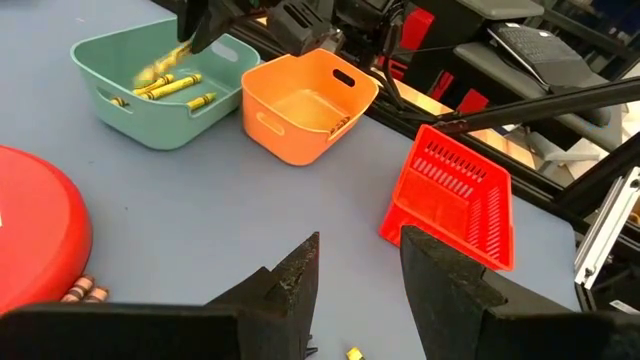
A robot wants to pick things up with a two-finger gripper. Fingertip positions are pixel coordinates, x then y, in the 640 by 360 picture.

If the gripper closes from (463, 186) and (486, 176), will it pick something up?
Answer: Yes

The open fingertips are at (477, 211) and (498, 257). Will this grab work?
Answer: No

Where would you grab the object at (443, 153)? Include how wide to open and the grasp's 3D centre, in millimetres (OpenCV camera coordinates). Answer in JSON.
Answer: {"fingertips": [[389, 151], [414, 176]], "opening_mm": 40, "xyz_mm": [85, -21, 352]}

